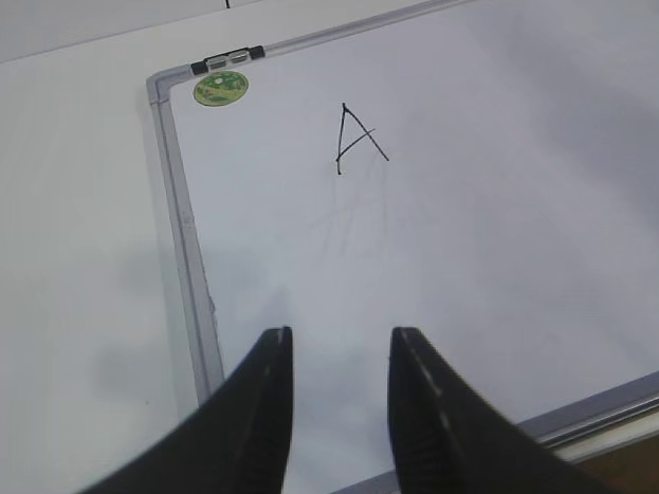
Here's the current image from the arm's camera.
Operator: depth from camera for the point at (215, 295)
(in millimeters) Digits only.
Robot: 362
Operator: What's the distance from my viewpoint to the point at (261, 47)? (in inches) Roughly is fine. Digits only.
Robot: 21
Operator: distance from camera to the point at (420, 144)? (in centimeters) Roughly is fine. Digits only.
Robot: 43
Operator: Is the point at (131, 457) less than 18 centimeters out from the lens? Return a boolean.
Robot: False
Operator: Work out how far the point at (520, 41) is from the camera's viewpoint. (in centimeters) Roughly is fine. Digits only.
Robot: 49
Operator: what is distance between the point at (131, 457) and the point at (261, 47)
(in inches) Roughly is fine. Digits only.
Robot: 16
